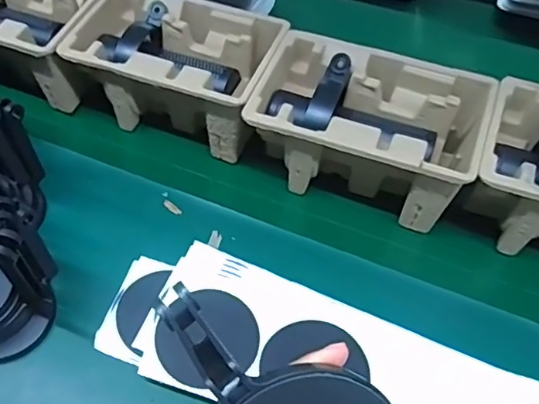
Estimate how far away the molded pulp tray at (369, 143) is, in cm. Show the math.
Edges: (245, 105), (479, 164)
True size ≈ 25.9 cm
Size in pixels = sqrt((479 - 245)^2 + (164 - 105)^2) = 241 px
Focal length ≈ 540 px
Distance = focal length * true size / size in pixels = 540 * 25.9 / 241 = 58.0 cm
